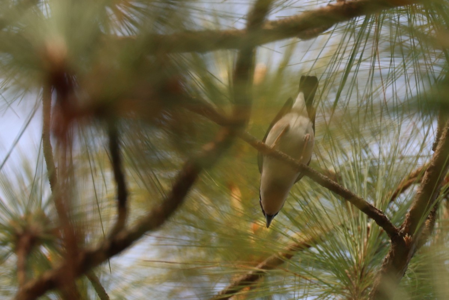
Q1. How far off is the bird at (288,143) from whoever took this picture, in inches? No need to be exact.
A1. 25

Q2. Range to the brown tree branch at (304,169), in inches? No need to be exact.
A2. 19

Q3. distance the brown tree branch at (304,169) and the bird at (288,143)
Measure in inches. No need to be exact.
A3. 6

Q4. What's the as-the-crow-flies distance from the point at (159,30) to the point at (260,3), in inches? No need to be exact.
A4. 2

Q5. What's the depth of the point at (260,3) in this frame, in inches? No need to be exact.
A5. 14

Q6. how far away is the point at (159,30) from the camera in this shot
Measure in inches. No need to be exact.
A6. 13

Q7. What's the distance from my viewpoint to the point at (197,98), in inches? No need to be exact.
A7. 13

